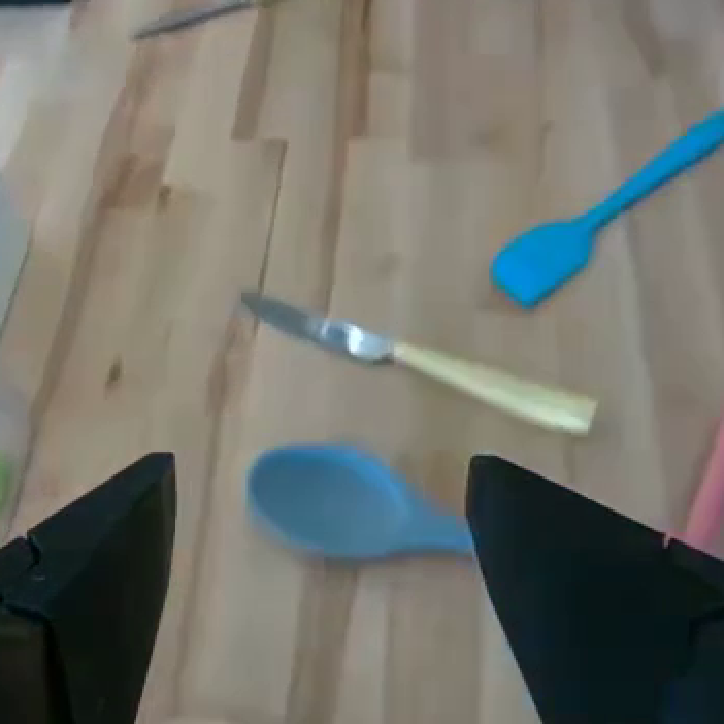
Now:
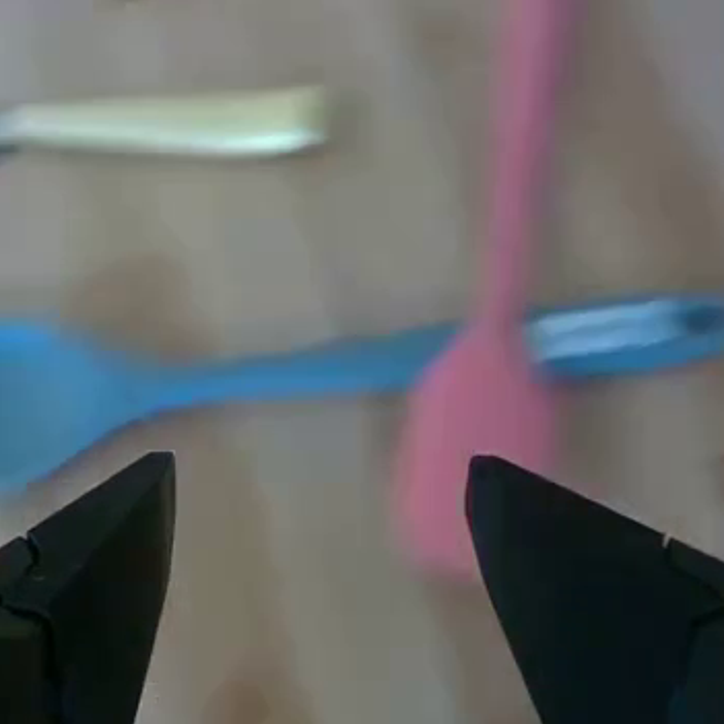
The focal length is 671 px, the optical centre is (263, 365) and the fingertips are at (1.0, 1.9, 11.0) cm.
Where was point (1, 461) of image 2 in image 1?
[330, 538]
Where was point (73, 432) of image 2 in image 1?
[378, 538]
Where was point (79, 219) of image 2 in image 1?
[419, 417]
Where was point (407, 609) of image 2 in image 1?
out of view
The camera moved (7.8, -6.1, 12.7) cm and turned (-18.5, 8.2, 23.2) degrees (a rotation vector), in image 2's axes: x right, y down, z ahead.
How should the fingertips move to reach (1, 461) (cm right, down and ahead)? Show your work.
Match in image 1: (330, 538)
Lens distortion: small
Corrected for the turn = (330, 538) rotated by (18.5, -8.2, -23.2) degrees = (253, 303)
Parallax in x = 253 − 1 = 252 px
Pixels from centre = 253 − 263 = -10 px
Depth = (focal length × move right − pixels from centre × move ahead) / parallax = (671 × 7.8 − (-10) × 12.7) / 252 = (5233.8 − (-127)) / 252 = 5360.8 / 252 = 21.3 cm
Right of the camera = (x − centre x) × depth / focal length = (1 − 263) × 21.3 / 671 = -8.3 cm
Down from the camera = (y − centre y) × depth / focal length = (461 − 365) × 21.3 / 671 = 3.0 cm
Offset = (right, down, depth) − fingertips = (-8.3, 3.0, 21.3) − (1.0, 1.9, 11.0) = (-9.3, 1.1, 10.3) cm
Between the fingers? no
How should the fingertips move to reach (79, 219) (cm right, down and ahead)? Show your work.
Match in image 1: (419, 417)
Lens distortion: small
Corrected for the turn = (419, 417) rotated by (18.5, -8.2, -23.2) degrees = (290, 155)
Parallax in x = 290 − 79 = 211 px
Pixels from centre = 290 − 263 = 27 px
Depth = (focal length × move right − pixels from centre × move ahead) / parallax = (671 × 7.8 − 27 × 12.7) / 211 = (5233.8 − 342.9) / 211 = 4890.9 / 211 = 23.2 cm
Right of the camera = (x − centre x) × depth / focal length = (79 − 263) × 23.2 / 671 = -6.4 cm
Down from the camera = (y − centre y) × depth / focal length = (219 − 365) × 23.2 / 671 = -5.0 cm
Offset = (right, down, depth) − fingertips = (-6.4, -5.0, 23.2) − (1.0, 1.9, 11.0) = (-7.4, -6.9, 12.2) cm
Between the fingers? no
